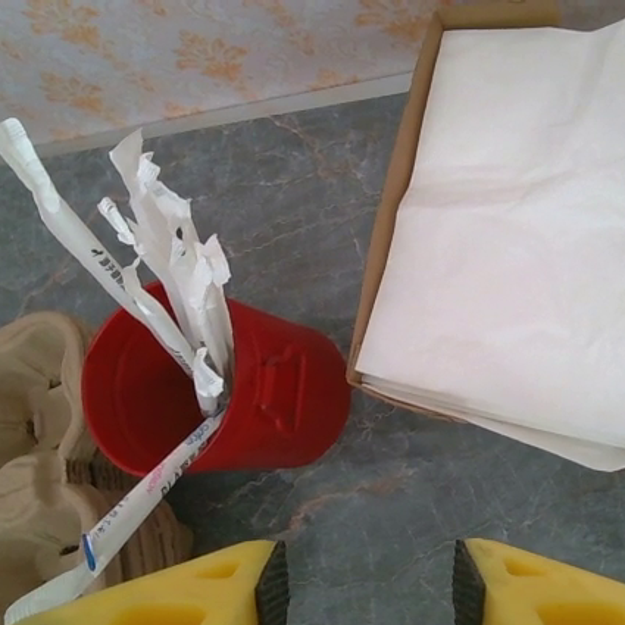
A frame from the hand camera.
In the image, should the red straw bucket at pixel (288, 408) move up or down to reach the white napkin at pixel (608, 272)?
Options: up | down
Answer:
up
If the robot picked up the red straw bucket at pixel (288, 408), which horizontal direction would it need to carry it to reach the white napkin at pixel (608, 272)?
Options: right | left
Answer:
right
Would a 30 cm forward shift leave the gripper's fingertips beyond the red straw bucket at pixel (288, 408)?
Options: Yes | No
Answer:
Yes
